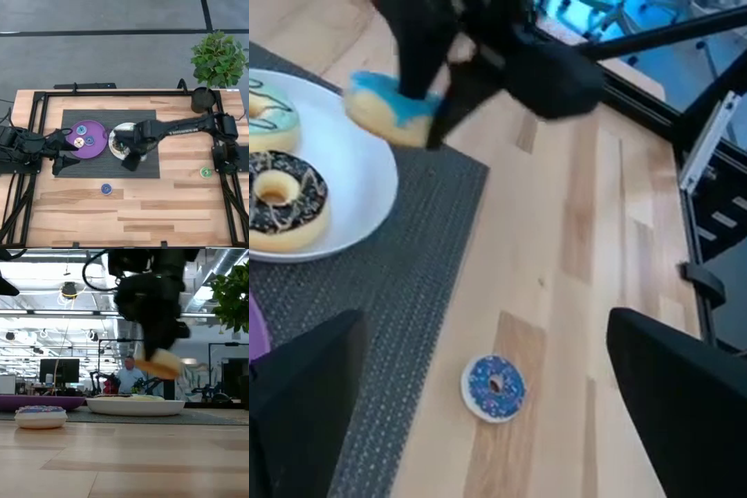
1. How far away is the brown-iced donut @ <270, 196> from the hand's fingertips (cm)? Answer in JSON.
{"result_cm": 26.6}
